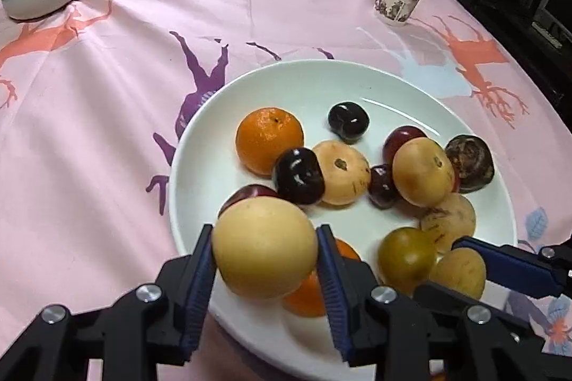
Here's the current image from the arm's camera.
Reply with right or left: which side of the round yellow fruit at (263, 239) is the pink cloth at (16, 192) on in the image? left
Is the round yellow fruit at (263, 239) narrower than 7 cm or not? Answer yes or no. yes
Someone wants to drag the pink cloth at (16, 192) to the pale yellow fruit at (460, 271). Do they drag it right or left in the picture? right
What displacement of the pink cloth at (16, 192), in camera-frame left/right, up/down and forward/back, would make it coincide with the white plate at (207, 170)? 15.4 cm to the right / 1.9 cm up / 1.7 cm forward
